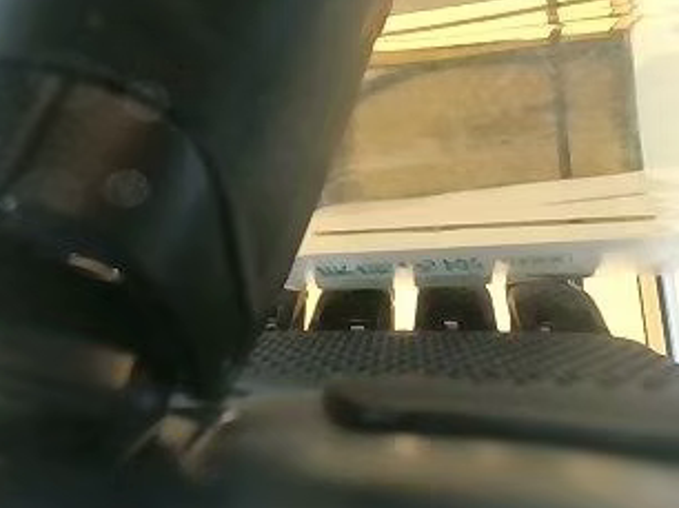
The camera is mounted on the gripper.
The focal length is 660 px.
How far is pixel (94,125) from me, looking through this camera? 0.049 m
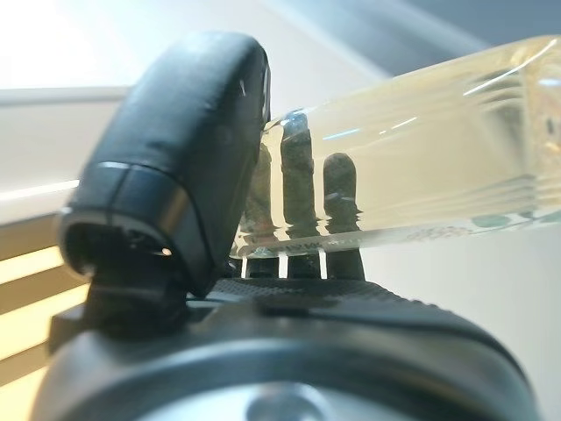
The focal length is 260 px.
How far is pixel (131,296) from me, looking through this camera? 0.051 m
